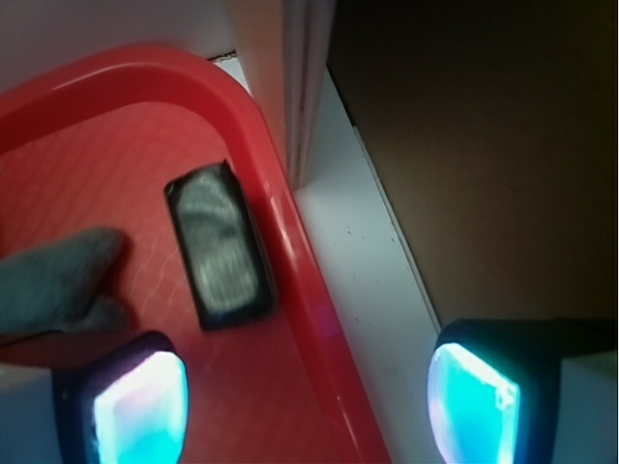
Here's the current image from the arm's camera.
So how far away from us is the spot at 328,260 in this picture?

6.0 inches.

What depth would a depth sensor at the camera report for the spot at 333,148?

6.4 inches.

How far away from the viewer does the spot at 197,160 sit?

5.9 inches.

